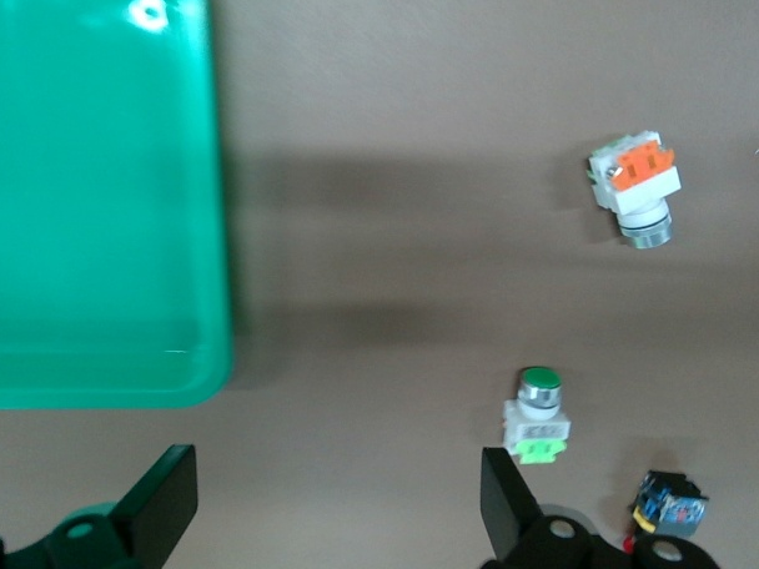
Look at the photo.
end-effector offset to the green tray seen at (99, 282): left 15.8 cm, up 4.6 cm and forward 13.8 cm
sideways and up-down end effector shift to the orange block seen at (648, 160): right 16.4 cm and up 11.6 cm
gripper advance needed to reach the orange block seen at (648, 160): 11.2 cm
